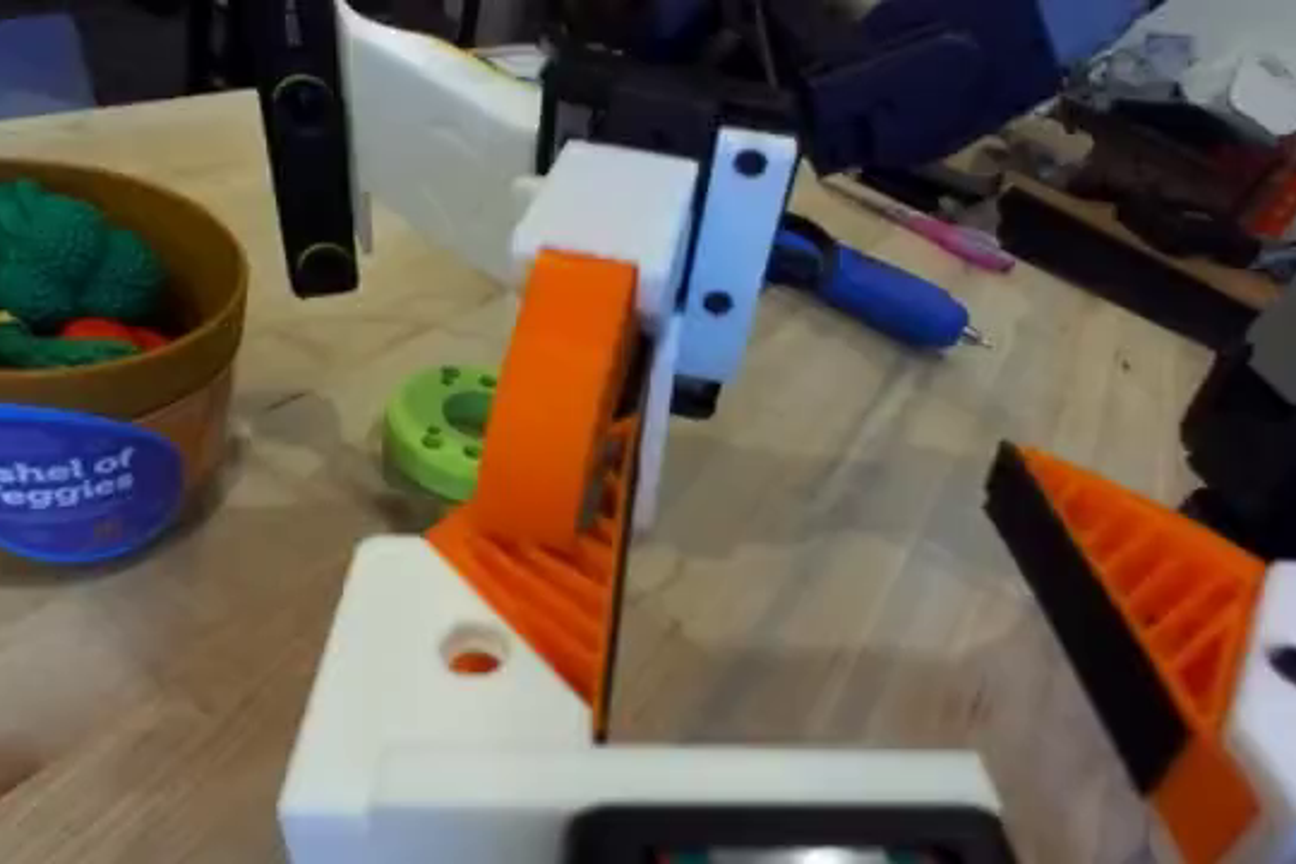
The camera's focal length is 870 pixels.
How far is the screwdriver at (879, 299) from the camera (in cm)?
62.1
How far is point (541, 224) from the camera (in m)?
0.172
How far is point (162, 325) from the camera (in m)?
0.350
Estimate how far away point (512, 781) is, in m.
0.085
